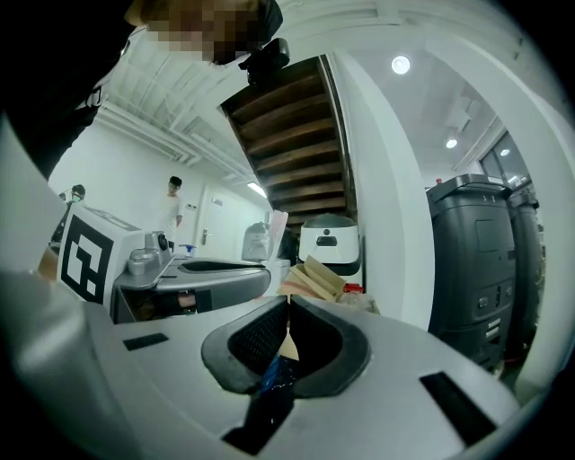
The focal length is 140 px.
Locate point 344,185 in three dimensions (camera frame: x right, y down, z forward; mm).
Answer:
(705, -543, 1577)

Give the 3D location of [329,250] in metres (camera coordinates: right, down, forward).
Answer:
(0.306, 0.154, 0.972)

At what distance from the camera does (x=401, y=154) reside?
0.315 metres

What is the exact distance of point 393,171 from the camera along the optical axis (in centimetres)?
32.6

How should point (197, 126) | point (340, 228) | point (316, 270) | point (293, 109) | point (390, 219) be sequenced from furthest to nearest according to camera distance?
point (197, 126)
point (293, 109)
point (340, 228)
point (316, 270)
point (390, 219)

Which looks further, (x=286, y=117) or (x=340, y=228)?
(x=286, y=117)

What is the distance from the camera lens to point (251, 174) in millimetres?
2629

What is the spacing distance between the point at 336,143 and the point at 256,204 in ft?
8.995

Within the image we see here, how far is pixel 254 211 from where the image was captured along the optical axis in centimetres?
358.5

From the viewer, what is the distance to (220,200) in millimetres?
2635

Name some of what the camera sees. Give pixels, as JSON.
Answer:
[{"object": "thin dark blue handle", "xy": [269, 377]}]

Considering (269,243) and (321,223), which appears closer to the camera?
(321,223)

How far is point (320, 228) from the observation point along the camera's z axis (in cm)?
103.4

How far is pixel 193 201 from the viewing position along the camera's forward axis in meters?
2.113

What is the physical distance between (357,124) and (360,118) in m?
0.212

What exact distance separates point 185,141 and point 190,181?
72.5 cm

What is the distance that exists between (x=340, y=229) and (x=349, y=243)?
129mm

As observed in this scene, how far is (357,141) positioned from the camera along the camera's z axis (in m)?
0.970
